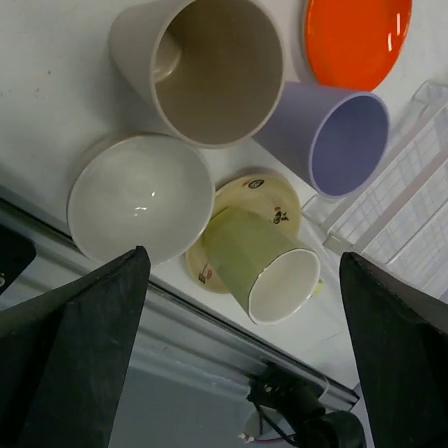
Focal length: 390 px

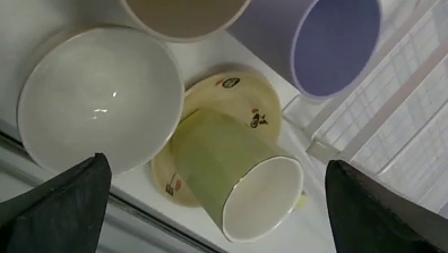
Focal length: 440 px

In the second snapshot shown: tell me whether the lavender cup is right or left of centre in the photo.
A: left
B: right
B
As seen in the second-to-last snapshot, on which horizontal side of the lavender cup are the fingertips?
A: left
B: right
A
